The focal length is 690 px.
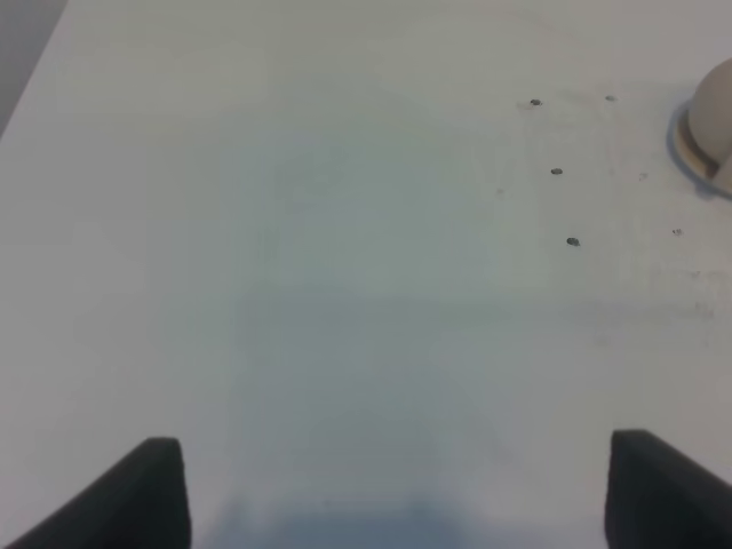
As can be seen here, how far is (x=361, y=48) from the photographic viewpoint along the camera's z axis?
56.5 centimetres

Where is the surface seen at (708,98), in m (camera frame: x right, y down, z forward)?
(0.218, -0.117, 0.454)

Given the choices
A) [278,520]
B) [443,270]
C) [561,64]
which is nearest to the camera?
[278,520]

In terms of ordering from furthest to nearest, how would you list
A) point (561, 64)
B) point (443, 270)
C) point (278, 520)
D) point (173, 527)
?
point (561, 64)
point (443, 270)
point (278, 520)
point (173, 527)

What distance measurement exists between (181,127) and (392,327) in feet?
0.731

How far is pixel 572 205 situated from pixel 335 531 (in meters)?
0.270

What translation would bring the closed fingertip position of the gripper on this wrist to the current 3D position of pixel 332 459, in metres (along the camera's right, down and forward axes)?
(-0.024, 0.064, 0.239)

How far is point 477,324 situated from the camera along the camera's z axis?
415 mm

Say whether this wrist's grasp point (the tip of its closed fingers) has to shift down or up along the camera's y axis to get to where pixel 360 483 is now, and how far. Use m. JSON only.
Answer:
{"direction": "down", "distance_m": 0.074}

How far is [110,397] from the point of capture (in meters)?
0.377

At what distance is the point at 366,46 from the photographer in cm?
56.7

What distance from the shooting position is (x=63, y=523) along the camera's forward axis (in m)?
0.092

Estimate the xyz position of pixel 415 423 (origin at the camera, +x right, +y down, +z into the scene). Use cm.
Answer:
(2.3, 7.8, 37.6)

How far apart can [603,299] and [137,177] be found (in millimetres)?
314

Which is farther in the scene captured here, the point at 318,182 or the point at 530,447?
the point at 318,182

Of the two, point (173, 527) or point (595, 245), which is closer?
point (173, 527)

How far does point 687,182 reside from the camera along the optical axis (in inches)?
19.38

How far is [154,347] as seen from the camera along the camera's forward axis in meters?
0.396

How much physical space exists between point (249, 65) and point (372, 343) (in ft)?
0.876

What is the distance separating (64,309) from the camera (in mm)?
409

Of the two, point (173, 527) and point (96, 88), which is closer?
point (173, 527)

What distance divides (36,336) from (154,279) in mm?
72

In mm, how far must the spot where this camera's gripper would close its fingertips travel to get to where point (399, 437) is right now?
254

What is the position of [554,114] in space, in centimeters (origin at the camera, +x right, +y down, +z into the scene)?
(13.8, -12.5, 53.1)

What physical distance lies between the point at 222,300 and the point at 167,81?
0.209 metres

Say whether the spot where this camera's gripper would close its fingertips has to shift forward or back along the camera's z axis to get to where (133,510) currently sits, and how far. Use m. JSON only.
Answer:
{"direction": "back", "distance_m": 0.024}

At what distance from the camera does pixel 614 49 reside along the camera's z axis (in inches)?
22.91
